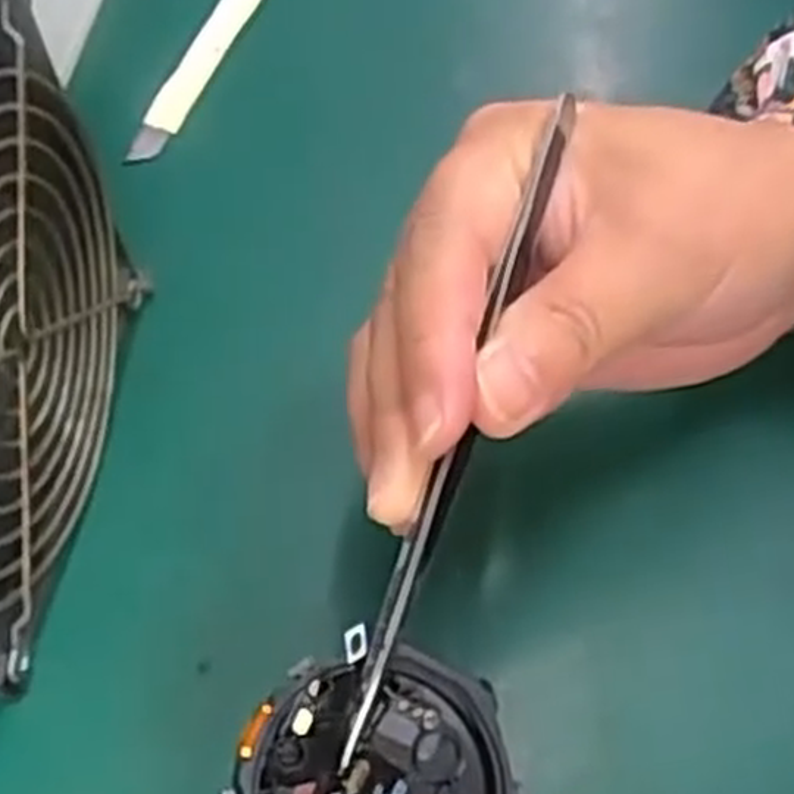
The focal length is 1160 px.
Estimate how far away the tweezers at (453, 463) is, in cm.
21.8
